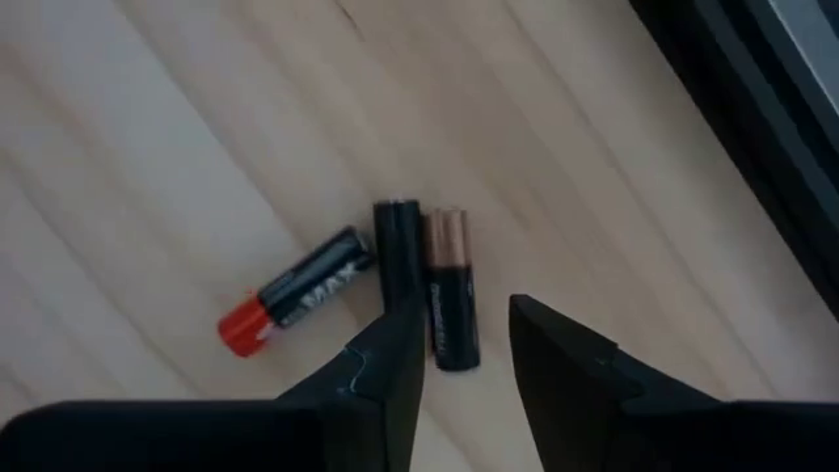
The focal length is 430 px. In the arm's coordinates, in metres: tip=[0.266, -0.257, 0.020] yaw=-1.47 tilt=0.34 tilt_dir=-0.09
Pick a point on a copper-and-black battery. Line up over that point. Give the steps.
Copper-and-black battery: at (450, 287)
Going straight down, the gripper lands at: (454, 300)
Offset right in the image ≈ -0.002 m
Offset up in the image ≈ 0.003 m
Image right, in the arm's axes = (cos(yaw), sin(yaw)) = (cos(-1.47), sin(-1.47)) = (0.101, -0.995)
Image up, in the arm's axes = (-sin(yaw), cos(yaw)) = (0.995, 0.101)
Move = offset right × image right + offset up × image up = -0.002 × (0.101, -0.995) + 0.003 × (0.995, 0.101) = (0.003, 0.002) m
New position = tip + move = (0.266, -0.257) + (0.003, 0.002) = (0.269, -0.255) m
Distance to move = √(0.003² + 0.002²) = 0.004 m
Lined up before moving (within 0.02 m)? 0.004 < 0.02, so yes
